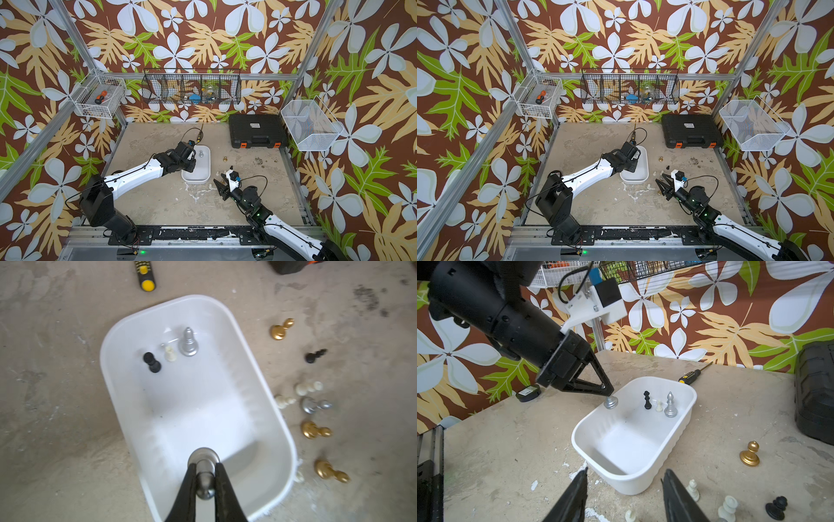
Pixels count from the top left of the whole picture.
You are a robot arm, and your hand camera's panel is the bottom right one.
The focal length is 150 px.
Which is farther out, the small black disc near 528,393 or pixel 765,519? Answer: The small black disc near 528,393
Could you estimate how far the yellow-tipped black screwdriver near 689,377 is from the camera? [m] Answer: Approximately 0.442 m
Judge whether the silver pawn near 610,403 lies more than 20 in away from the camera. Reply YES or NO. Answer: NO
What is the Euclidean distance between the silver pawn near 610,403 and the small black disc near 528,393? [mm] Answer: Approximately 433 mm
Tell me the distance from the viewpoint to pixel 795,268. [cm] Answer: Approximately 35.9 cm
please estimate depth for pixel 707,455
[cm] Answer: Approximately 27.4 cm
